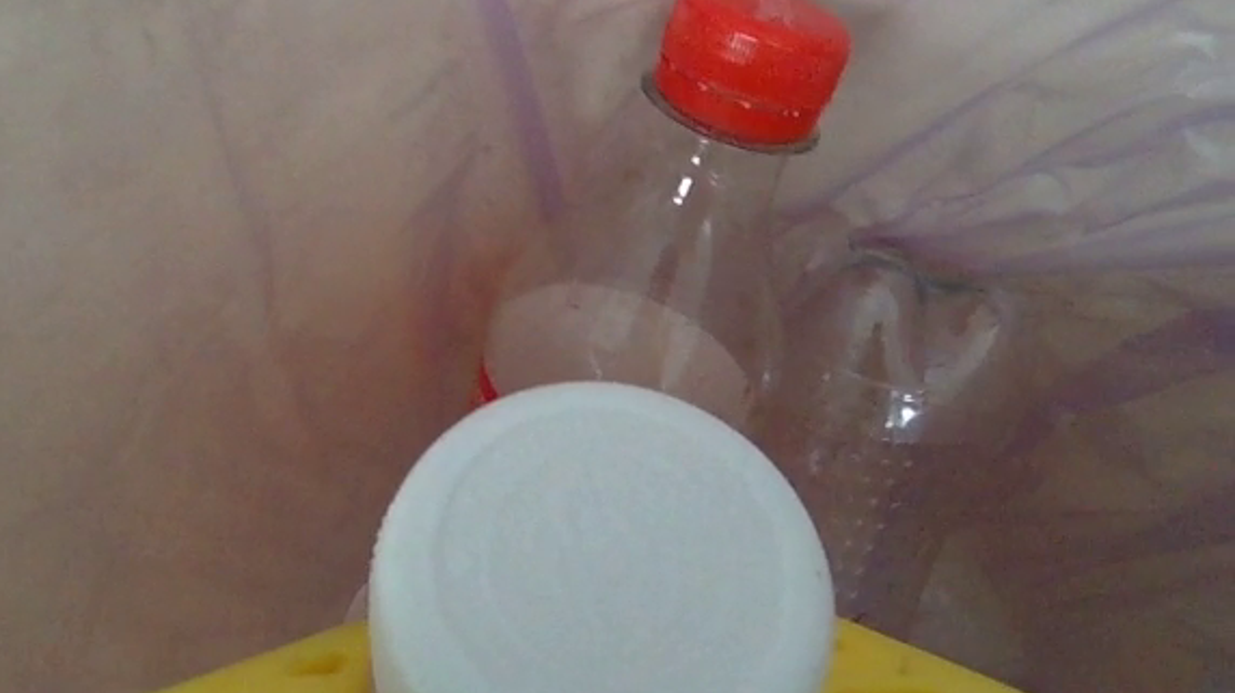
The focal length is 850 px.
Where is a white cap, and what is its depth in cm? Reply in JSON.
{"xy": [603, 590], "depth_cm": 6.4}
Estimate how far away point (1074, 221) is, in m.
0.178
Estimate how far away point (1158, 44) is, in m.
0.153
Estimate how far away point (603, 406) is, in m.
0.074
